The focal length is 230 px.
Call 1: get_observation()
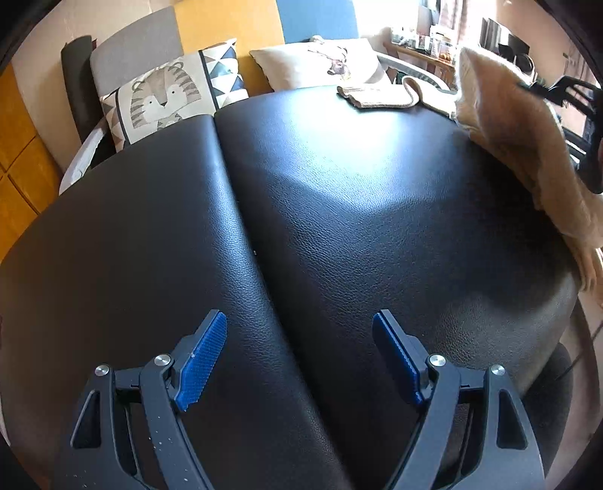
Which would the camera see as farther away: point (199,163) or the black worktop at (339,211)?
Point (199,163)
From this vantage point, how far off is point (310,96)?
34.6 cm
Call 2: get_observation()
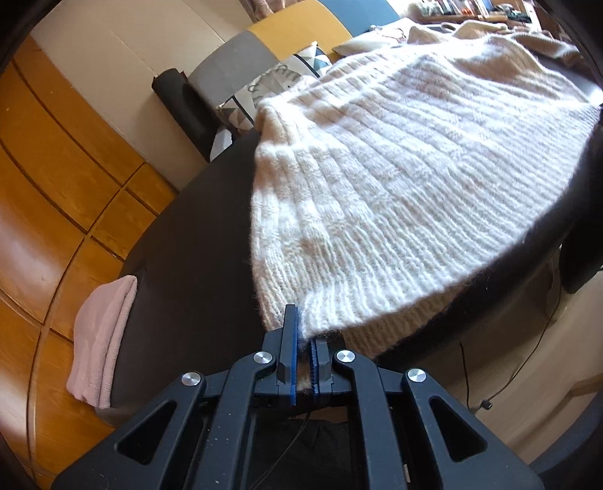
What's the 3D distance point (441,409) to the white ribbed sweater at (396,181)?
13.8 cm
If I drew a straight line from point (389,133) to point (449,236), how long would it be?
12.0 cm
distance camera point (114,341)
27.7 cm
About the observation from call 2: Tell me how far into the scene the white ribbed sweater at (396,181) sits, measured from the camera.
14.4 cm
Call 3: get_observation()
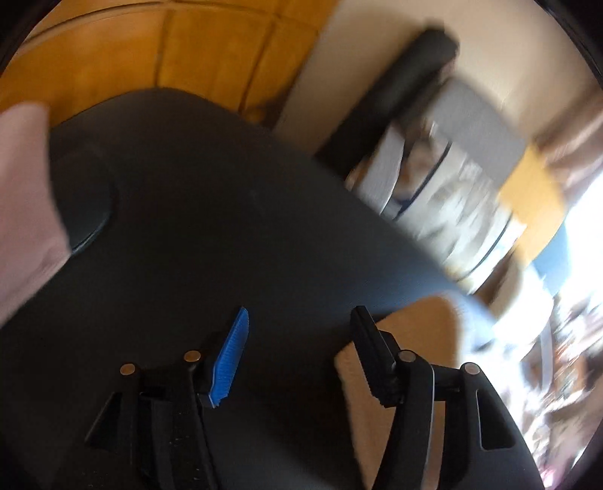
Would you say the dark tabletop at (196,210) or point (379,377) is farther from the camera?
The dark tabletop at (196,210)
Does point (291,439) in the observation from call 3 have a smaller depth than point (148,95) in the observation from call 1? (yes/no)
Yes
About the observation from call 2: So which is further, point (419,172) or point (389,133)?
Point (389,133)
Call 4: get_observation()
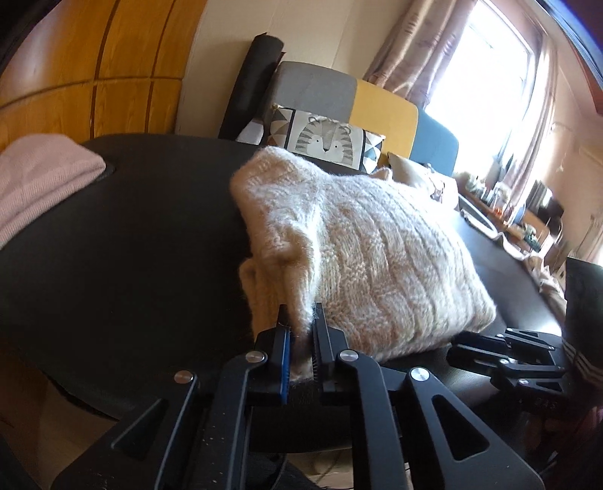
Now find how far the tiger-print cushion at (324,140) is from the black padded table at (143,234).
85.5 cm
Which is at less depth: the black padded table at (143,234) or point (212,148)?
The black padded table at (143,234)
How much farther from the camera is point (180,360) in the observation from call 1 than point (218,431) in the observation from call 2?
2.9 cm
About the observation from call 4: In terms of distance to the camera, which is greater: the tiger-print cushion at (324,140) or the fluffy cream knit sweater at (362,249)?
The tiger-print cushion
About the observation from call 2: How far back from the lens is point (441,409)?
5.1 cm
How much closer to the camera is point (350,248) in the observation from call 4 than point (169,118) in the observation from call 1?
45.0 cm
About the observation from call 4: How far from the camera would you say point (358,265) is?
13.1 cm
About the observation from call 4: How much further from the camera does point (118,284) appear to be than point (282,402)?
7.5 cm
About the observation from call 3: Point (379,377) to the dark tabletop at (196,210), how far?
19.3 cm
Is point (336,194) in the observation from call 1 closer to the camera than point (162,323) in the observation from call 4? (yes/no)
No
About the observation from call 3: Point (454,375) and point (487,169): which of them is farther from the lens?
Point (487,169)
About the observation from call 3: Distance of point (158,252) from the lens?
16.0 cm
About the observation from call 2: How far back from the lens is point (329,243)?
14.1 cm
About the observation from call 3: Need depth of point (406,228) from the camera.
61.0 cm
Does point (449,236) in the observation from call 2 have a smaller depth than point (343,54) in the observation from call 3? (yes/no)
Yes
